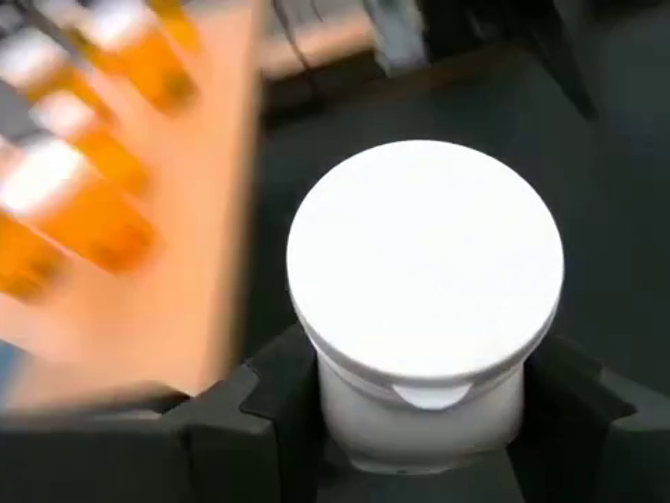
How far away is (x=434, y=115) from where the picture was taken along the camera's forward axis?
462 mm

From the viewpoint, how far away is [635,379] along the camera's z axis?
269 millimetres

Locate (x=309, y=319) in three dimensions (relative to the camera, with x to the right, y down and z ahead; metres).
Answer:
(-0.004, 0.010, 0.065)

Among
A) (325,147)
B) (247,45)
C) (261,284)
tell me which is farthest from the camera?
(325,147)

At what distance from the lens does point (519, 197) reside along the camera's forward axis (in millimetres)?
71

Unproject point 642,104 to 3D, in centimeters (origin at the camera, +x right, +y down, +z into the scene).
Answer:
(27.2, -13.0, 37.9)

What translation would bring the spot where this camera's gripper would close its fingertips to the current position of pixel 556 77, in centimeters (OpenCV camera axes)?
(8.8, -10.3, 10.0)

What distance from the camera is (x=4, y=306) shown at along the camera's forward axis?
0.930 ft

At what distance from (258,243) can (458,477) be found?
27.5 centimetres

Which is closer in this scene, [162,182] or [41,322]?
[41,322]

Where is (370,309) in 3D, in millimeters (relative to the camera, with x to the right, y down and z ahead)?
(5, 8, 65)

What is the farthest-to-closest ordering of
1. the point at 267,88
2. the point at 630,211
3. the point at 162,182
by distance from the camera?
1. the point at 267,88
2. the point at 630,211
3. the point at 162,182

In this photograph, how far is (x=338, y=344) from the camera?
6.3 cm

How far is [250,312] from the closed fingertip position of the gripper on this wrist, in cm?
31.6

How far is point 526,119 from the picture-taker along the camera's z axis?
416 mm

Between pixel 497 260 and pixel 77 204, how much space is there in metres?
0.23

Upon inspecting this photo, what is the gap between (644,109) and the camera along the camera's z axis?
0.38 metres

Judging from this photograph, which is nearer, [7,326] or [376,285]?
[376,285]

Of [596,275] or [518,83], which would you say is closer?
[596,275]

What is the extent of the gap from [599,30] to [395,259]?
514mm

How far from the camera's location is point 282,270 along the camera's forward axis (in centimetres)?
42.1

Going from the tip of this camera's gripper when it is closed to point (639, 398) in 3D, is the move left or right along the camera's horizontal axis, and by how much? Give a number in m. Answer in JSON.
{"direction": "right", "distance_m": 0.025}

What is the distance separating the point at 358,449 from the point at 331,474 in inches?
9.82

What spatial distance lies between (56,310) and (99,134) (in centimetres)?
10.9

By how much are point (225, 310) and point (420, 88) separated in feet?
1.19

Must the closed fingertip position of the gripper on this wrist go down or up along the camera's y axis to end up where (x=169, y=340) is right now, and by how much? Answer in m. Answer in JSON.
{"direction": "down", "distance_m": 0.022}

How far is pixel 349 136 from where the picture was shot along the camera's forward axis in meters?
0.49
